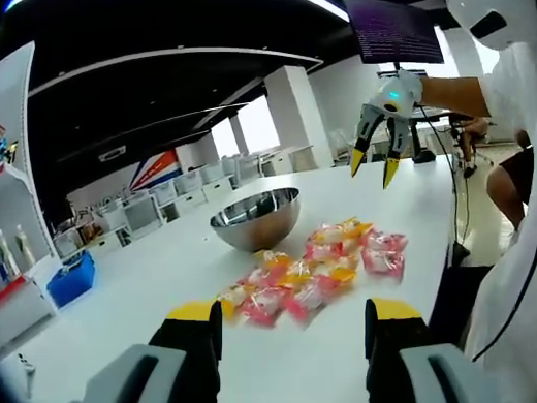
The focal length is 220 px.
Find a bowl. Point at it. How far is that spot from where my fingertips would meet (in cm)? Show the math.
Where the fingertips would meet: at (288, 281), depth ≈ 12.4 cm
Bowl: at (261, 219), depth ≈ 36.1 cm
Ahead = object depth - fingertip depth = 36.1 - 12.4 = 23.7 cm
Right of the fingertips ≈ -4.8 cm
Down from the fingertips ≈ -1.4 cm
Distance = √(ahead² + right² + down²) = √(23.7² + (-4.8)² + (-1.4)²) = 24.2 cm
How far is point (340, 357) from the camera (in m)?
0.163
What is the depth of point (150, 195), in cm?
201.6
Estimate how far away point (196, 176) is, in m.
2.473
